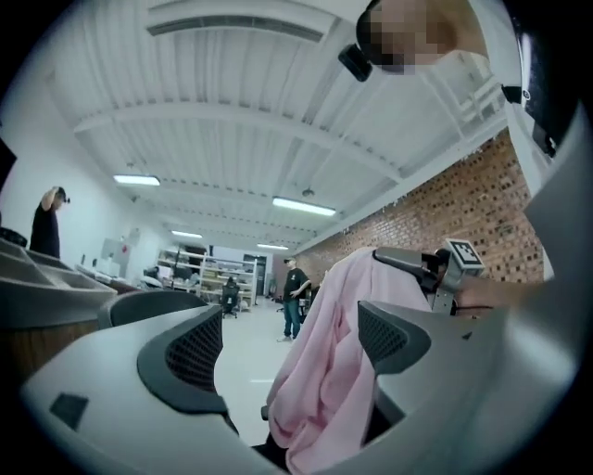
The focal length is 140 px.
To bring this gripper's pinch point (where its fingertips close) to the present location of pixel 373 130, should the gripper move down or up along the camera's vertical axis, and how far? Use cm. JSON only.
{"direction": "up", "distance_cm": 138.4}

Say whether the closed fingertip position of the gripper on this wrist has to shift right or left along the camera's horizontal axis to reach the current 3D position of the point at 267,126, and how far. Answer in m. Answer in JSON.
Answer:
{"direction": "left", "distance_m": 0.304}

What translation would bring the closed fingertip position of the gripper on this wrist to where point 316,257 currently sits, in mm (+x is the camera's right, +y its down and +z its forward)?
(727, 669, 4387)

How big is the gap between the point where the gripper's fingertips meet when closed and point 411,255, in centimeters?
18.7

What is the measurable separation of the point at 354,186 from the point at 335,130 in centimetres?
124.5

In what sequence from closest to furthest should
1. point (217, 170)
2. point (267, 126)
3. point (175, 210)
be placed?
point (267, 126) → point (217, 170) → point (175, 210)

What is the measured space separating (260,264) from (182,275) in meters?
3.16

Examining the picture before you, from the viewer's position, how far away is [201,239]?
514.4 centimetres

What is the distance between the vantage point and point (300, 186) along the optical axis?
264.2 cm

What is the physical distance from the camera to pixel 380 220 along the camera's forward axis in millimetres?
2299

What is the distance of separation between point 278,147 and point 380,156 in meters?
1.53

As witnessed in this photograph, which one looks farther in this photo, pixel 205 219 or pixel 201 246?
pixel 201 246

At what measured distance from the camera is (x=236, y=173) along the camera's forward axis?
7.628ft

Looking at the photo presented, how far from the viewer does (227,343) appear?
2079mm

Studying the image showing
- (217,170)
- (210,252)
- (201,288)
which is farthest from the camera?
(210,252)

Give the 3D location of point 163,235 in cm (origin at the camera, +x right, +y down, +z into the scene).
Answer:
(-521.1, -0.5, 441.5)

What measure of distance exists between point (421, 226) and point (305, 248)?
4187 mm

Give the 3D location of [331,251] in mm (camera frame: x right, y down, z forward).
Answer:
(1015, 451, 3719)

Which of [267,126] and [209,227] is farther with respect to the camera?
[209,227]

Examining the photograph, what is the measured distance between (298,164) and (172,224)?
535.6cm

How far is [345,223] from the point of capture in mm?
3333

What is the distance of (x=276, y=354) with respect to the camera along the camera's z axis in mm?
1907

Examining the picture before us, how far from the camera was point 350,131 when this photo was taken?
1.47 m

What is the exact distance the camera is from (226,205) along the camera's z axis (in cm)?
347.6

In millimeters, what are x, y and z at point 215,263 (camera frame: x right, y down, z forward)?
(-3200, 1170, 5235)

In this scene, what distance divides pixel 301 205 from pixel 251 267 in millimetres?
4241

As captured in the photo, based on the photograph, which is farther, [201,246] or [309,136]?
[201,246]
